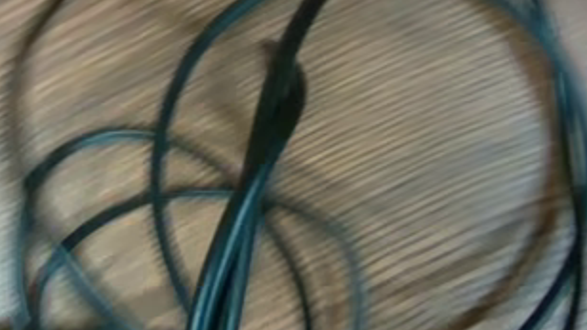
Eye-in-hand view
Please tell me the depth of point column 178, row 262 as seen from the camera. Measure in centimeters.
That's 17.4 centimeters.
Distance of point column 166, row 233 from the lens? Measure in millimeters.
Maybe 174 millimeters.
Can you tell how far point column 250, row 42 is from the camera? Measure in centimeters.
About 17.7 centimeters from the camera.
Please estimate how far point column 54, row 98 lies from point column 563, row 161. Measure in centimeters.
Somewhere around 14.5 centimeters.
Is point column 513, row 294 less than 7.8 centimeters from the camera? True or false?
false
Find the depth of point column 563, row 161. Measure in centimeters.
18.7 centimeters.
